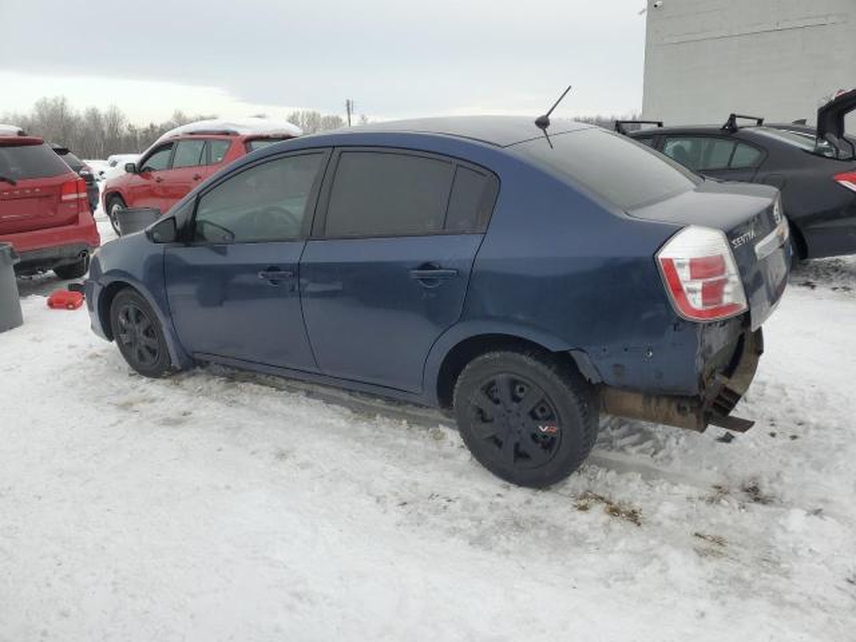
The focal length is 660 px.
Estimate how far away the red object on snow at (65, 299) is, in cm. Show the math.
Endpoints: (47, 298), (83, 300)
True span ≈ 36.7 cm
Apparent span = sqrt((83 - 47)^2 + (300 - 298)^2) = 36 px
Distance from the camera = focal length * true span / apparent span = 660 * 36.7 / 36 = 672.8 cm
